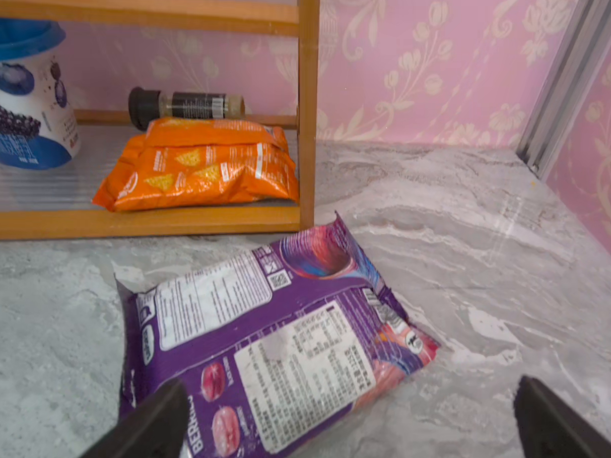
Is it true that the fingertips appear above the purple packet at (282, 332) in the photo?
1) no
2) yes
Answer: 1
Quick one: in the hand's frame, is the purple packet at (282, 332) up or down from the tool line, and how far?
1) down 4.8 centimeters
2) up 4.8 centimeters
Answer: 1
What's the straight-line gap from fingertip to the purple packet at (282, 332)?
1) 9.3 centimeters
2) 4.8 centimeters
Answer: 1
